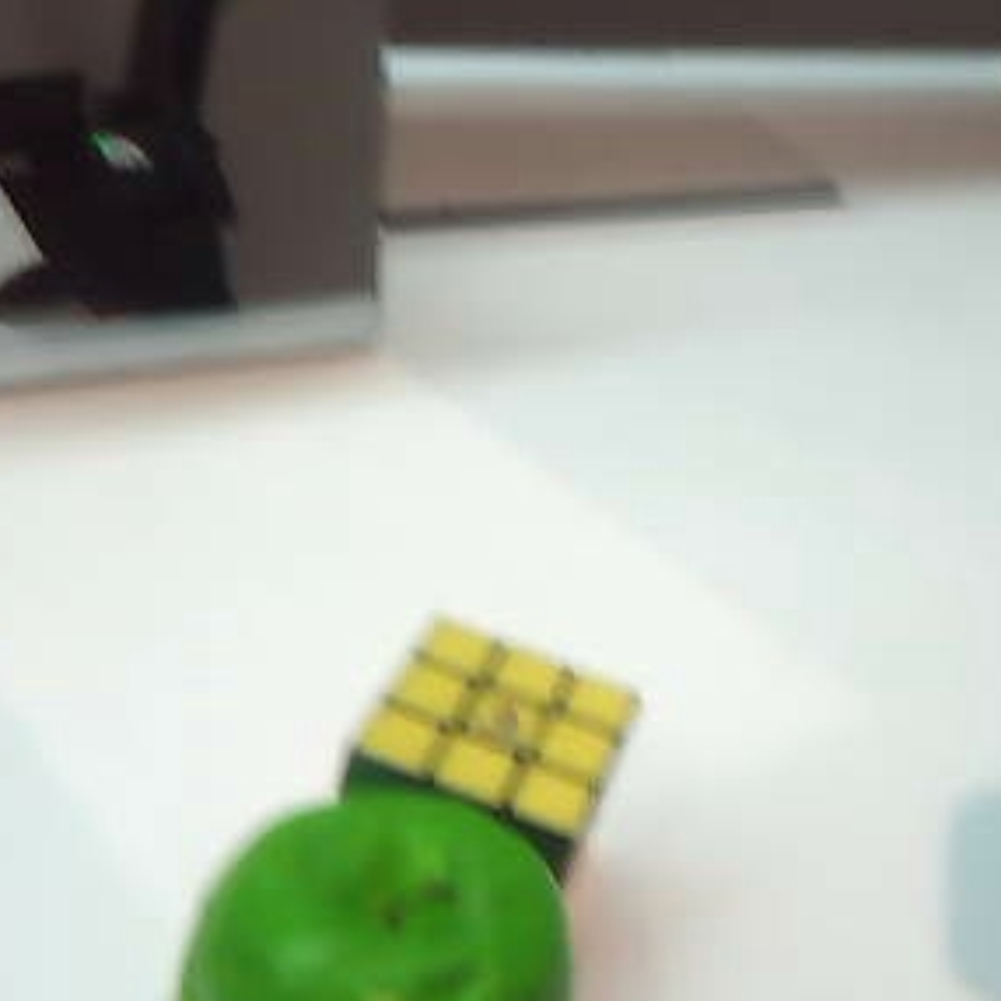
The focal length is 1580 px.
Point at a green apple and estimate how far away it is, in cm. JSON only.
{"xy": [379, 957], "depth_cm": 30.0}
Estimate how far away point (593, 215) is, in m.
0.750
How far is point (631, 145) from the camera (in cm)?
82.7
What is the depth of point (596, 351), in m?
0.649
